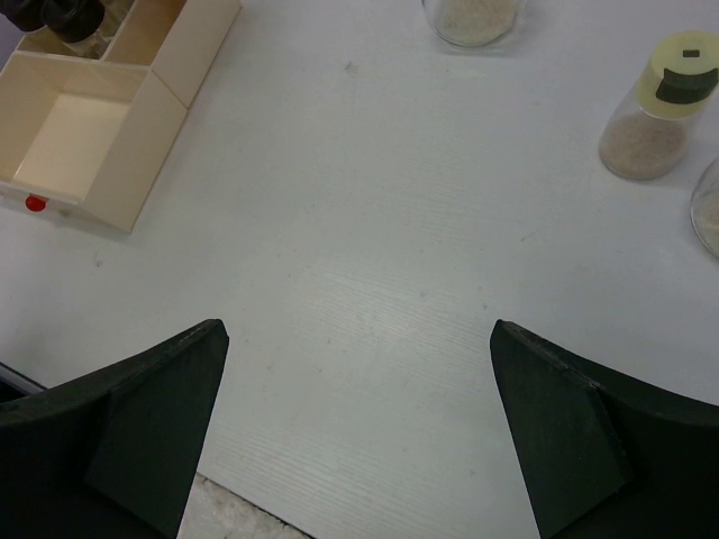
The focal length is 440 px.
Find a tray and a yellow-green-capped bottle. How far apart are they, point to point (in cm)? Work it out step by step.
Tray: pixel (79, 124), depth ~ 56.8 cm
Yellow-green-capped bottle: pixel (662, 107), depth ~ 30.3 cm
Difference across the image ~ 57.6 cm
Depth difference = 56.8 - 30.3 = 26.5 cm
Distance = sqrt(difference across the image**2 + depth difference**2) = sqrt(57.6**2 + 26.5**2) = 63.4 cm
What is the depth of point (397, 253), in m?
0.406
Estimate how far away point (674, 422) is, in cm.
6.3
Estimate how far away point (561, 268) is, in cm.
36.6
